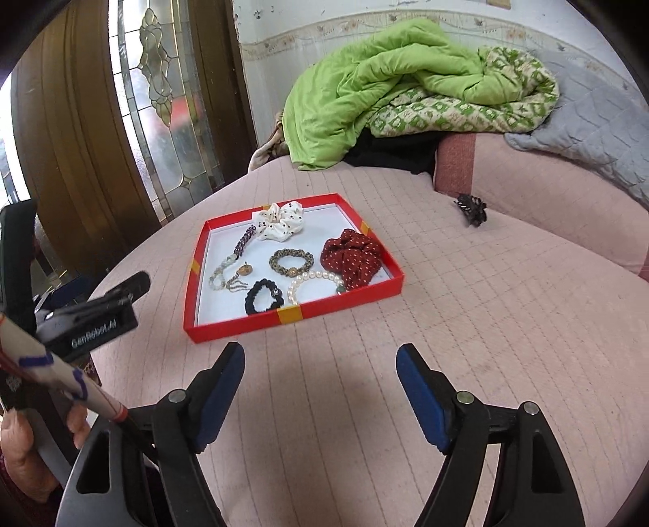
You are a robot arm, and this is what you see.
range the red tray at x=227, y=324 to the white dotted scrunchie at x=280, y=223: 198 mm.
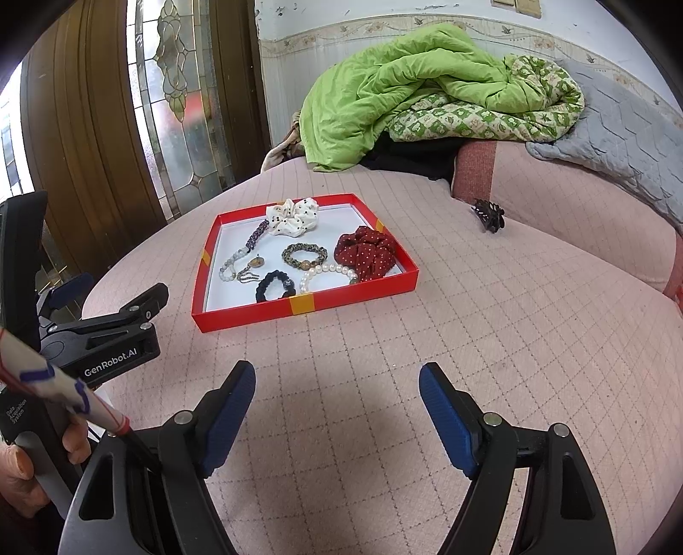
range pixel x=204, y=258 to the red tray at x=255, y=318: 142 mm.
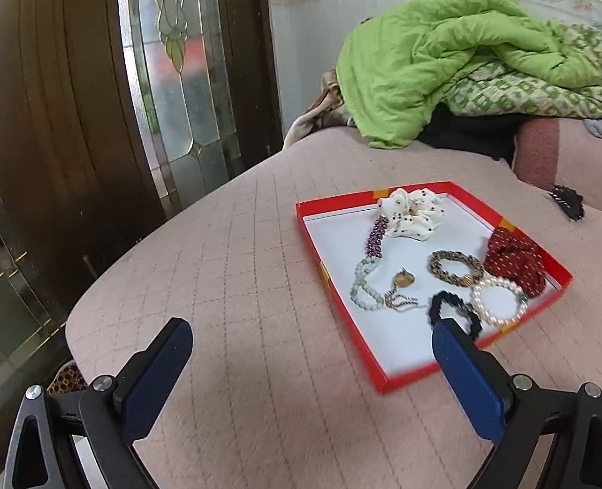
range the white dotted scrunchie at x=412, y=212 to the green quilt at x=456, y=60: 491 mm.
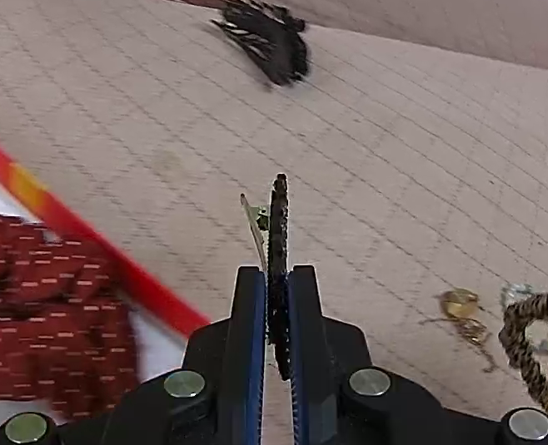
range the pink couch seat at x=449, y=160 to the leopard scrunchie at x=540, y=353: 246 mm.
